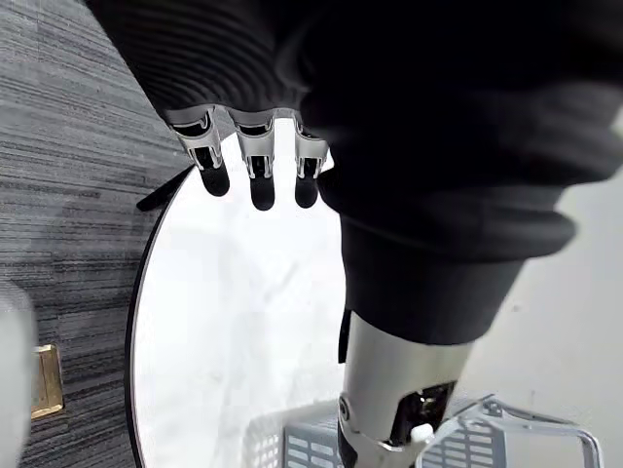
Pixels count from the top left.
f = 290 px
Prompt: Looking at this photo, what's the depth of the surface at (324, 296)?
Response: 0.455 m

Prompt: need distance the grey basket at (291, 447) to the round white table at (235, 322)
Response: 0.174 m

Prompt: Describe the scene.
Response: A black and silver robot hand reaches over a white table with a curved edge. A grey basket with a handle is at the bottom, and streaky grey carpet covers the floor on the left.

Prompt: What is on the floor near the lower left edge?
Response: It is a small, brass-coloured rectangular plate.

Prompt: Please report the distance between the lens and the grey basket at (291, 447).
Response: 0.359 m

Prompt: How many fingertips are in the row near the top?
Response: There are three fingertips in the row.

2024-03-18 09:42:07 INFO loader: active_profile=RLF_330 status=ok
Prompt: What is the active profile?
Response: RLF_330

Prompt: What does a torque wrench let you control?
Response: How tightly a bolt is turned

